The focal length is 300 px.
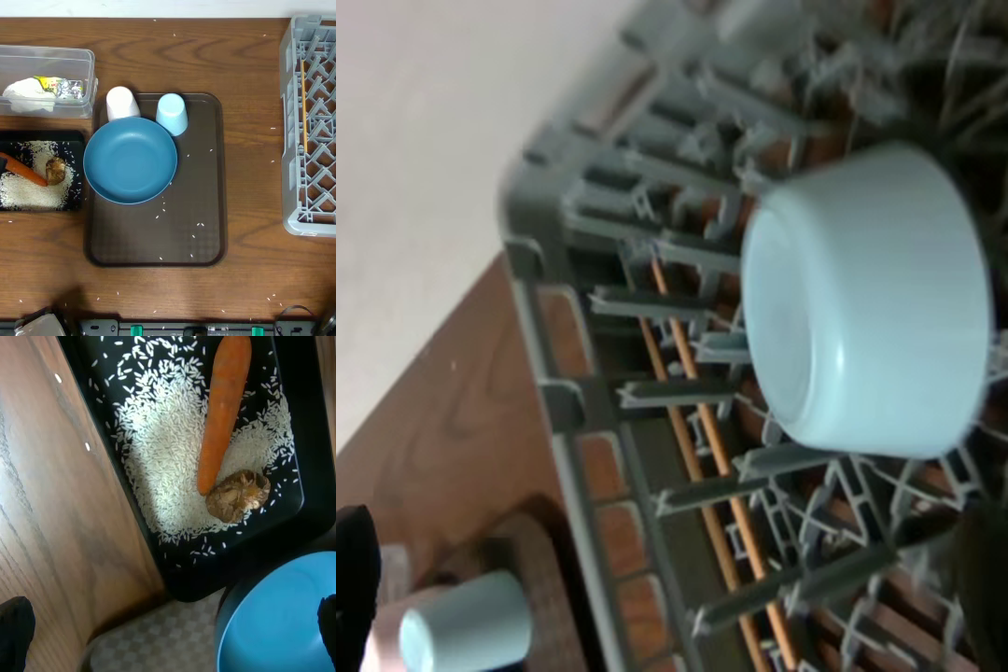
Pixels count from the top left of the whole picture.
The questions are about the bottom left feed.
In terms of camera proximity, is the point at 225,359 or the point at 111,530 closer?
the point at 225,359

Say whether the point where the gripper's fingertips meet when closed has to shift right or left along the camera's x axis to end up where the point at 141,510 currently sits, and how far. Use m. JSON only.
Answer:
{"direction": "left", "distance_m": 0.026}

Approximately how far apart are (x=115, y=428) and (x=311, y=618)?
335 millimetres

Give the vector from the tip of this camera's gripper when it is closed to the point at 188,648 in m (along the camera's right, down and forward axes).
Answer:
(0.020, 0.128, 0.243)

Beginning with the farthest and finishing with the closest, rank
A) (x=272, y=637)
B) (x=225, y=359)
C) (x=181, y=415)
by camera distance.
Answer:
1. (x=272, y=637)
2. (x=181, y=415)
3. (x=225, y=359)

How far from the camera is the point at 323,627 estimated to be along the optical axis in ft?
0.306

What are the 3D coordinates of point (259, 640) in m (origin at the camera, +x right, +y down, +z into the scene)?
(0.112, 0.168, 0.367)

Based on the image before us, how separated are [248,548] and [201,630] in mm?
108

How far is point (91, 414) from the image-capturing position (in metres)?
0.228

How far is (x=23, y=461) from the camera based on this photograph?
241 mm

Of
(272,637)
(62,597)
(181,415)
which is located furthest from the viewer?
(272,637)

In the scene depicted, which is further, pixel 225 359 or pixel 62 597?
pixel 62 597

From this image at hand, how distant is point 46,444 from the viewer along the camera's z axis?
24.1cm

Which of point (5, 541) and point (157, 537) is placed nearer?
point (5, 541)

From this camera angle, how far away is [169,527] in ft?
0.947

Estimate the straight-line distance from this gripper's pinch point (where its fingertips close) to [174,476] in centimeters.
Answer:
18.9

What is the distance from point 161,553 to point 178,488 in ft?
0.219

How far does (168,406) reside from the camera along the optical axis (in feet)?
0.837

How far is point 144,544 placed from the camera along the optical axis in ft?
0.956

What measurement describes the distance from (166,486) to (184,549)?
0.221 ft

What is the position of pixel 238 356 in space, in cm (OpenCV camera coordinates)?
(5.5, -11.5, 23.4)

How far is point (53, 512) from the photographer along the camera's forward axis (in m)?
0.259

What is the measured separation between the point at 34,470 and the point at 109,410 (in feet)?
0.252

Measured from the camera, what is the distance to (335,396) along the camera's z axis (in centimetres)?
30.0

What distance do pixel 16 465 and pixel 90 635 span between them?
0.178 meters

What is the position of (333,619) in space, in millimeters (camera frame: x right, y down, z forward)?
(49, 34, 87)

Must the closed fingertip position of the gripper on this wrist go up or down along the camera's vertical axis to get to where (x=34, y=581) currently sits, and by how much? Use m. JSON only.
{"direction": "down", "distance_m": 0.034}
